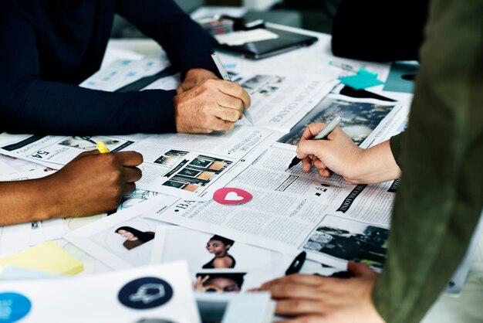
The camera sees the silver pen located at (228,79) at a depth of 4.9 feet.
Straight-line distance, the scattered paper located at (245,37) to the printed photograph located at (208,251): 2.8 feet.
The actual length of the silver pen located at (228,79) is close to 0.5 feet.
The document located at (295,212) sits 3.8 feet from the camera.
